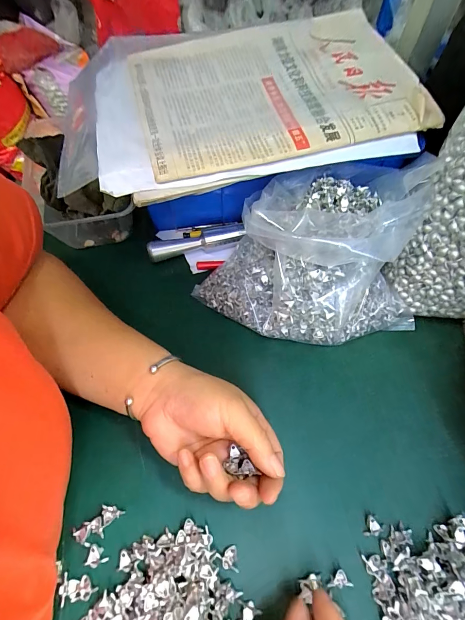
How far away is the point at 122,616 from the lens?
0.222m

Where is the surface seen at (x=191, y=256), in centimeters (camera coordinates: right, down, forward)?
(-4.5, -5.9, 36.2)

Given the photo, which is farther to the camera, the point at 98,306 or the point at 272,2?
the point at 272,2

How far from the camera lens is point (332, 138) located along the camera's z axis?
0.976ft

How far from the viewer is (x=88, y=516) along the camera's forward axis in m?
0.252

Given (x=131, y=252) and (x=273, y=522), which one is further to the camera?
(x=131, y=252)

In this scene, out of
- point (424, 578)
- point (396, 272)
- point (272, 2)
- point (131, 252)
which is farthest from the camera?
point (272, 2)

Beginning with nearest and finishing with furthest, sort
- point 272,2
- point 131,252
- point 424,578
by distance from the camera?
point 424,578, point 131,252, point 272,2

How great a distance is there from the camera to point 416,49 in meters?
0.345

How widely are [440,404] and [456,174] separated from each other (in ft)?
0.640

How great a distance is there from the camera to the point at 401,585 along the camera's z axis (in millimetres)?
232

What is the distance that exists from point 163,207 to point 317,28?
0.878ft

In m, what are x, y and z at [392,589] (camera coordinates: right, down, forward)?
(0.112, 0.196, 0.231)

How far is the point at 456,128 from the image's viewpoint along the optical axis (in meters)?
0.256

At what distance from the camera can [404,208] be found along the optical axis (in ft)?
0.887

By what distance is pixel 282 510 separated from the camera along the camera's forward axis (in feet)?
0.864

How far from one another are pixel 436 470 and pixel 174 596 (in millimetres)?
221

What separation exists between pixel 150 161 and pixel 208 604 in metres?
0.340

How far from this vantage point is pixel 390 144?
0.303m

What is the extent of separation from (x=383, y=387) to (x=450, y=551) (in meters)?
0.122

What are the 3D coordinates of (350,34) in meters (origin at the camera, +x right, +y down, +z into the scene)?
(0.136, -0.319, 0.380)

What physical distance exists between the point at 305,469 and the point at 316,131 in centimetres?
30.0

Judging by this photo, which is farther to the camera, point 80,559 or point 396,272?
point 396,272
